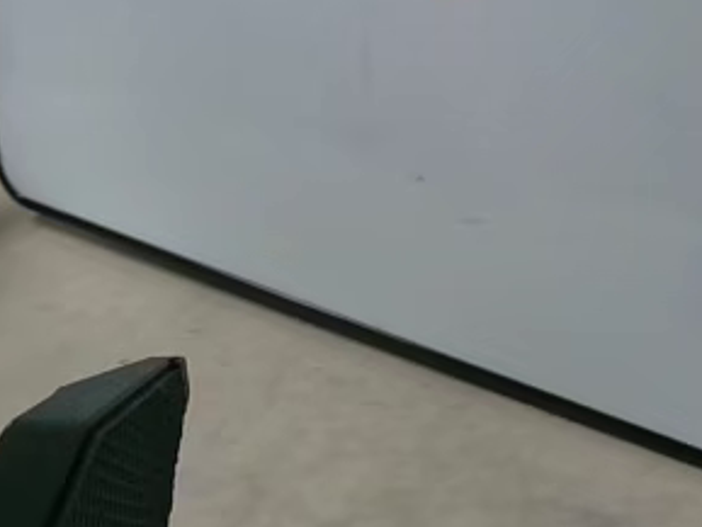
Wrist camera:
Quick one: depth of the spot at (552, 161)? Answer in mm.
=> Roughly 217 mm.
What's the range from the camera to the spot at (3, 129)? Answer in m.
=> The spot at (3, 129) sits about 0.328 m away.
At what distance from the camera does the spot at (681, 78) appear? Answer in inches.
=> It's roughly 7.6 in from the lens.
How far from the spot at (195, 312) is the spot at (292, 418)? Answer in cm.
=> They're about 5.7 cm apart.
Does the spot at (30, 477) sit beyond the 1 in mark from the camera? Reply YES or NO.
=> YES
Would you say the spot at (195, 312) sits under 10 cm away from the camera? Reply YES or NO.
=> NO
